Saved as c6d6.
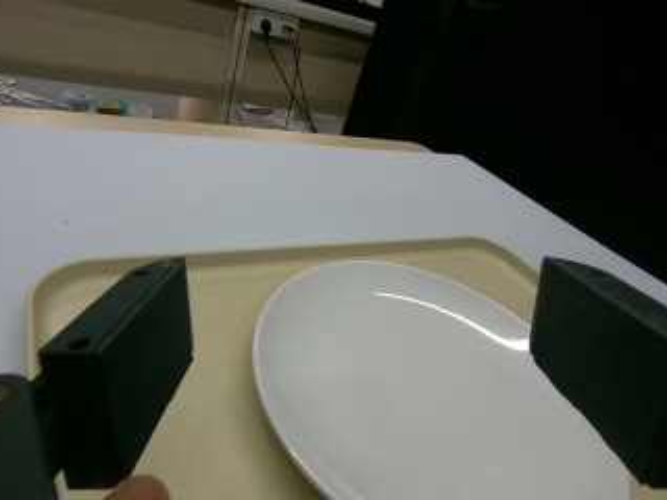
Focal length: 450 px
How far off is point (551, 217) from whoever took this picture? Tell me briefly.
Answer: It's about 58.2 cm away.
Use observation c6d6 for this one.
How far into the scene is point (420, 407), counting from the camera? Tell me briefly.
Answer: Depth: 25.5 cm.
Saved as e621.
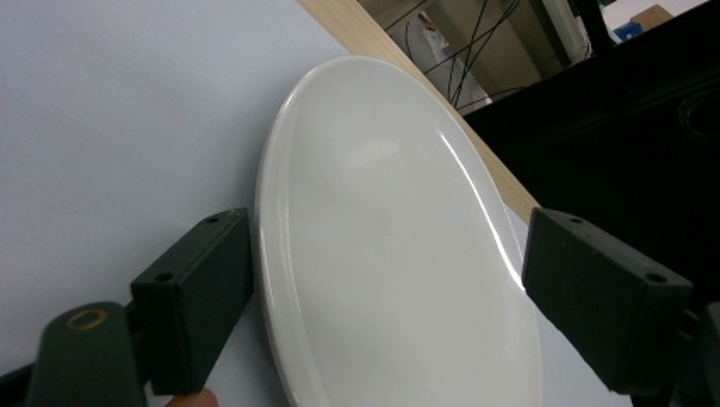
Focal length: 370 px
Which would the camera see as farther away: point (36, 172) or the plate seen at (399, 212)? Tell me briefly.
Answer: The plate seen at (399, 212).
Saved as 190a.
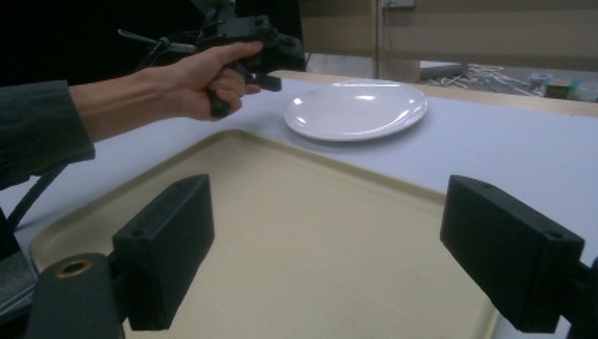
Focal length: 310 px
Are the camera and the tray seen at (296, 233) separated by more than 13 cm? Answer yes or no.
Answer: Yes.
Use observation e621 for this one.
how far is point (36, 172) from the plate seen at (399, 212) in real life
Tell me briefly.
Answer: I get 13.9 cm.
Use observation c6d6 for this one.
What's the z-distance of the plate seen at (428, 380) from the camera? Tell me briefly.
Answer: Roughly 27.5 cm.
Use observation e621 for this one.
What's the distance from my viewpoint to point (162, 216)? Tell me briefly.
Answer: Its depth is about 9.7 cm.
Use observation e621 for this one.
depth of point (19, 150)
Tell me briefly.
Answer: I'd estimate 7.8 cm.
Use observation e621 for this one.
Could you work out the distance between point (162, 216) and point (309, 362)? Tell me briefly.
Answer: I get 5.4 cm.
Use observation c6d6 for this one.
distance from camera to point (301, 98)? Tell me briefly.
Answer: I'd estimate 169.2 cm.
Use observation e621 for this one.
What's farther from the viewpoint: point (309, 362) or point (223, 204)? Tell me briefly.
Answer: Probably point (223, 204).
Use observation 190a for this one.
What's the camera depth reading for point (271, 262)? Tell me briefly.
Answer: About 25.5 cm.
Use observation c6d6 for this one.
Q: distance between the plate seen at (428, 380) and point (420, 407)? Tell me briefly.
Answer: The distance is about 2.5 cm.
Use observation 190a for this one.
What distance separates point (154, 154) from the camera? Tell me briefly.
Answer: Point (154, 154) sits about 44.3 cm away.
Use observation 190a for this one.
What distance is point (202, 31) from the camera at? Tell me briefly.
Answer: 38.2 cm from the camera.
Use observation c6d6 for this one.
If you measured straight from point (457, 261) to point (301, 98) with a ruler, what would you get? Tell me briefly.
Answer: I'd say 143.5 cm.
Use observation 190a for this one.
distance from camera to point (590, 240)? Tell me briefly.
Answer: The depth is 22.6 cm.
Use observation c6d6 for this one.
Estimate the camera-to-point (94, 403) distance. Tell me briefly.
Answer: Its depth is about 6.4 cm.
